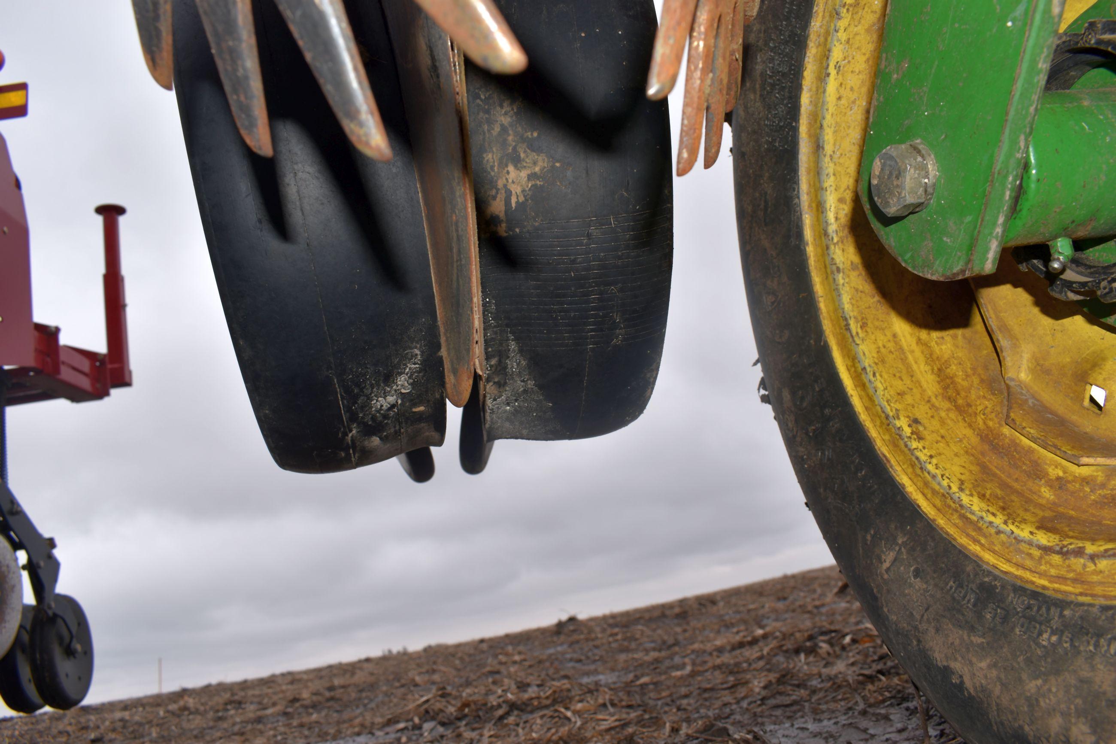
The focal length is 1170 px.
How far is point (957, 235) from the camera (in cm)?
113.0
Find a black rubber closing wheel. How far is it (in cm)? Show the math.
Location: (62, 656)
Endpoints: (59, 595), (62, 709)
Apparent span = √((62 − 59)² + (709 − 595)²) = 114 px
True span ≈ 26.4 cm
Distance from the camera = focal length × true span ÷ apparent span = 1170 × 26.4 ÷ 114 = 270.9 cm
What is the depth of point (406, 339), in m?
1.522
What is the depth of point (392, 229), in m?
1.494
